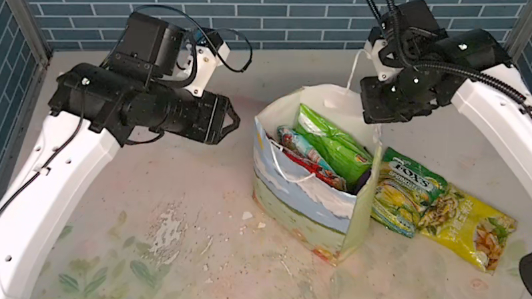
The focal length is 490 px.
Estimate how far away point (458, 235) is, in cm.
89.4
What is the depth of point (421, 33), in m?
0.617
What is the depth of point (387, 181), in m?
0.965
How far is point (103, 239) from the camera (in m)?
0.930
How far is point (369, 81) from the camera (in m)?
0.721
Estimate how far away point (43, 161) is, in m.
0.452
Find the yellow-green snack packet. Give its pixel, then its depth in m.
(454, 219), 0.913 m
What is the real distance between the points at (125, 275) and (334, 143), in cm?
44.6
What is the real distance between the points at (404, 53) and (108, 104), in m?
0.352
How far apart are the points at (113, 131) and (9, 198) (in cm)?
10.7
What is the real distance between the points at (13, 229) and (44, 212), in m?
0.028
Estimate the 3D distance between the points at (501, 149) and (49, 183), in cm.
46.0
